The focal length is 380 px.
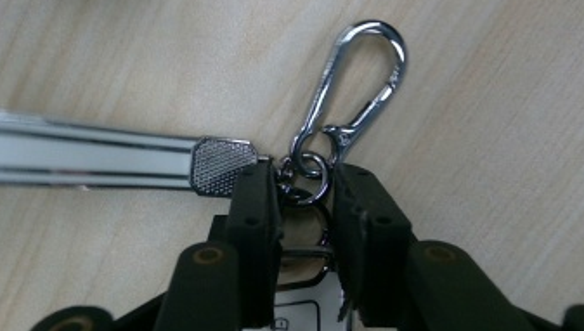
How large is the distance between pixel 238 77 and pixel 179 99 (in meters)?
0.02

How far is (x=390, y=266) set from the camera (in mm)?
72

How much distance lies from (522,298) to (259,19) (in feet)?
0.36

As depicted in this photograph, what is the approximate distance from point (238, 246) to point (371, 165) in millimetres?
55

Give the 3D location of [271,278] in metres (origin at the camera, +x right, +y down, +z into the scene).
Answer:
(-0.004, 0.021, 0.071)

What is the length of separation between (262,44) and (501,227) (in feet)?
0.28

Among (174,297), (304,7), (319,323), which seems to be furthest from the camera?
(304,7)

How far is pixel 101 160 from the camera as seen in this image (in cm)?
11.1

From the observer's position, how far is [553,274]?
111 mm

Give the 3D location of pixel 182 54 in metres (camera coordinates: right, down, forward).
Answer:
(-0.032, -0.032, 0.108)

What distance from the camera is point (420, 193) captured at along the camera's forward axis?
0.11 meters

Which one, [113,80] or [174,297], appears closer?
[174,297]

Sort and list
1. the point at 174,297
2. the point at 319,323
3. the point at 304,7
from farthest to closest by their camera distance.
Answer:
the point at 304,7 > the point at 319,323 > the point at 174,297

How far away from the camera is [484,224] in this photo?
0.11 metres

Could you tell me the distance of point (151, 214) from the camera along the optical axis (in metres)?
0.11

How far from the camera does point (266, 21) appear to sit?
10.6 centimetres

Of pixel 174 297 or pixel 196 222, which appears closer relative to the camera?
pixel 174 297

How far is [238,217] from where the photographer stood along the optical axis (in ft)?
0.23

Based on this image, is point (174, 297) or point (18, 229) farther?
point (18, 229)

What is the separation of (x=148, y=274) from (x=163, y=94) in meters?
0.06

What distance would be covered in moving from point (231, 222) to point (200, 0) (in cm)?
7.0

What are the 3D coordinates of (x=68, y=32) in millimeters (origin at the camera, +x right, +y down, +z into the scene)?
(-66, -40, 108)

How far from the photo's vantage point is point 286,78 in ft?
0.35
